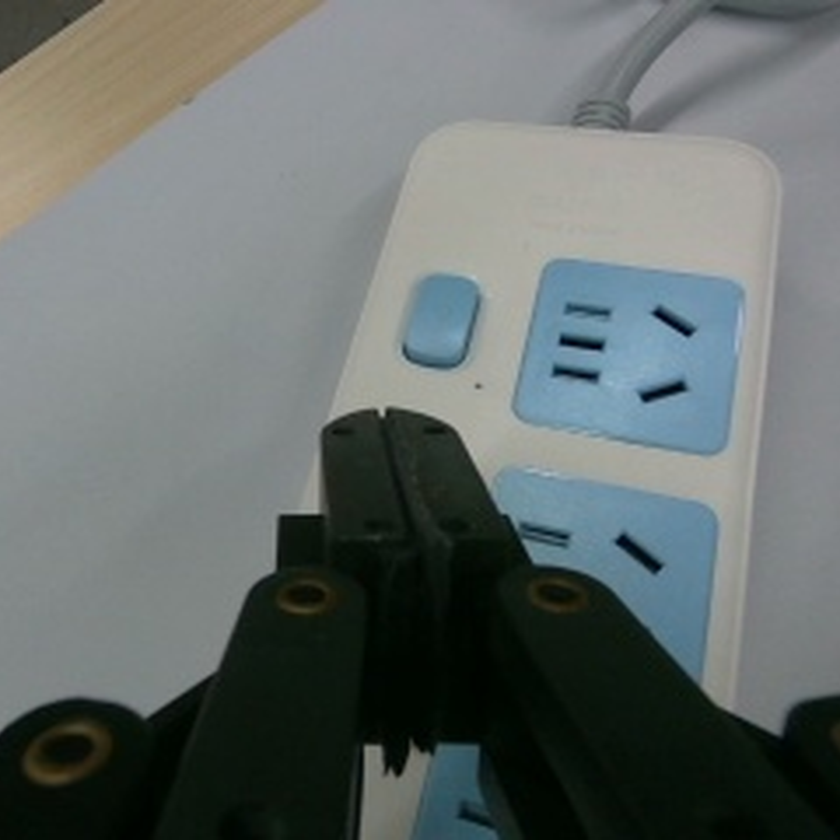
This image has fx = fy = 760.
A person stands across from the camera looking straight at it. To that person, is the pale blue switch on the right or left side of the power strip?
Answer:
Right.
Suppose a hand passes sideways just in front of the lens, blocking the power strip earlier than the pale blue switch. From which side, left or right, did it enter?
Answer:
Right.
